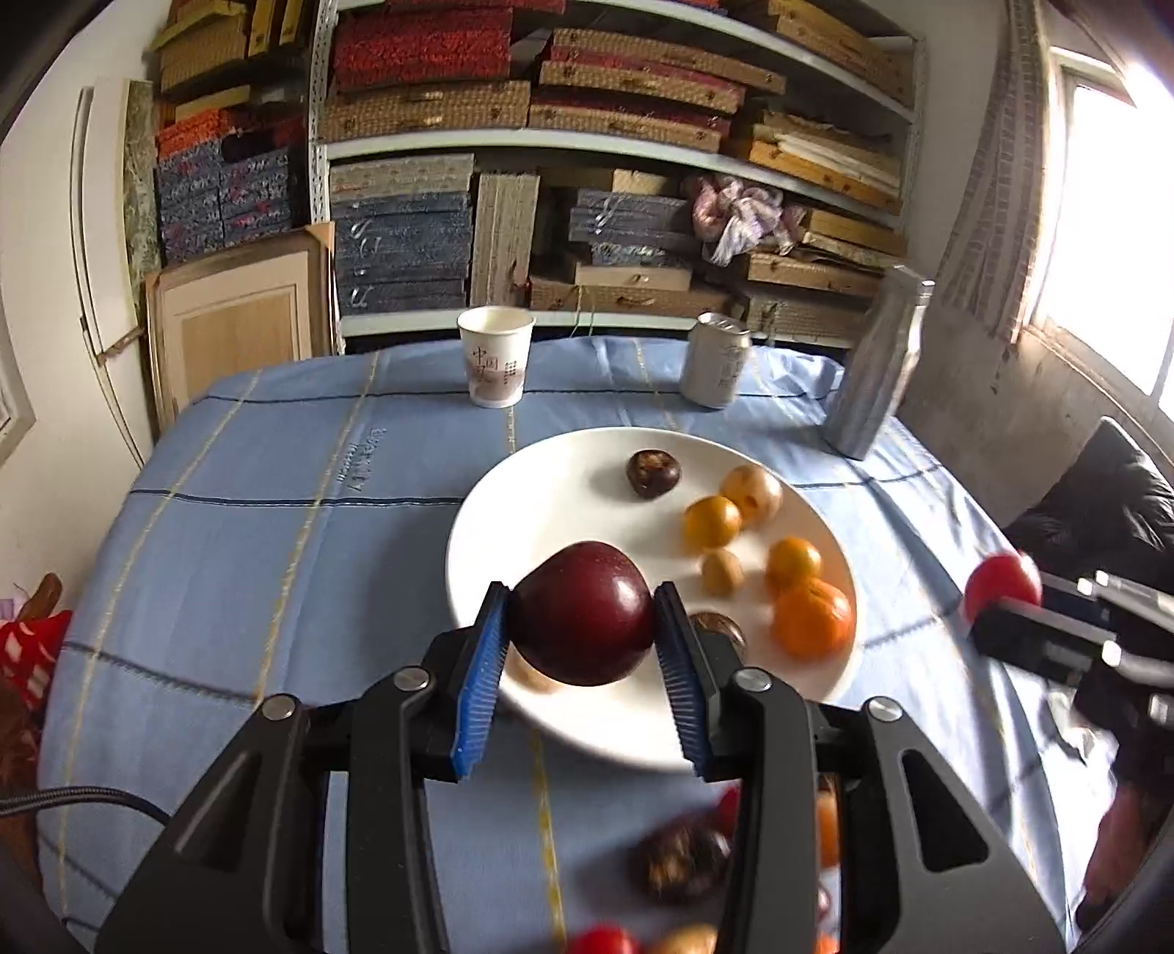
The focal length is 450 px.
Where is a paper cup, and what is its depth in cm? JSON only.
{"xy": [495, 336], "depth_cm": 37.2}
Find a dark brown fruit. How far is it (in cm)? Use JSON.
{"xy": [654, 472], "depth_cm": 32.5}
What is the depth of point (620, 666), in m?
0.109
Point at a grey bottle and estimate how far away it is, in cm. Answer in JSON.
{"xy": [878, 372], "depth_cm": 37.3}
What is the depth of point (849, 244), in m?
1.116
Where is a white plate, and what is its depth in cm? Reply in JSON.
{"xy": [560, 492], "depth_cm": 32.2}
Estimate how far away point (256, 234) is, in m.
0.900
